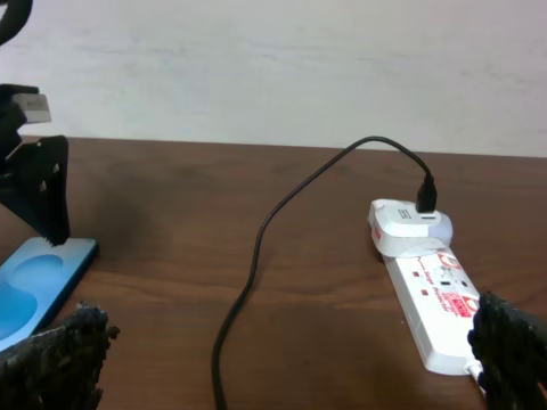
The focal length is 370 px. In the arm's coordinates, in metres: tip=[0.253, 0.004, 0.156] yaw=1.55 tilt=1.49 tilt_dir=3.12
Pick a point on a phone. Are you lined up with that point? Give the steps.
Phone: pixel (13, 305)
Going straight down, the gripper lands: below the picture
Offset right in the picture ≈ -0.208 m
Offset up in the picture ≈ 0.149 m
Picture right, in the arm's axes = (cos(yaw), sin(yaw)) = (cos(1.55), sin(1.55)) = (0.021, 1.000)
Picture up, in the arm's axes = (-sin(yaw), cos(yaw)) = (-1.000, 0.021)
Move = offset right × picture right + offset up × picture up = -0.208 × (0.021, 1.000) + 0.149 × (-1.000, 0.021) = (-0.153, -0.205) m
Target = tip + move = (0.253, 0.004) + (-0.153, -0.205) = (0.100, -0.201) m
Length of the move = √((-0.153)² + (-0.205)²) = 0.256 m
Lined up (within 0.02 m)? 0.256 ≥ 0.02, so no
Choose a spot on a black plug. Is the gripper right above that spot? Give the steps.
Black plug: pixel (427, 191)
Going straight down, the gripper lands: below the picture
Offset right in the picture ≈ 0.136 m
Offset up in the picture ≈ 0.231 m
Picture right, in the arm's axes = (cos(yaw), sin(yaw)) = (cos(1.55), sin(1.55)) = (0.021, 1.000)
Picture up, in the arm's axes = (-sin(yaw), cos(yaw)) = (-1.000, 0.021)
Move = offset right × picture right + offset up × picture up = 0.136 × (0.021, 1.000) + 0.231 × (-1.000, 0.021) = (-0.228, 0.141) m
Target = tip + move = (0.253, 0.004) + (-0.228, 0.141) = (0.025, 0.145) m
Length of the move = √((-0.228)² + 0.141²) = 0.268 m
Lined up (within 0.02 m)? 0.268 ≥ 0.02, so no
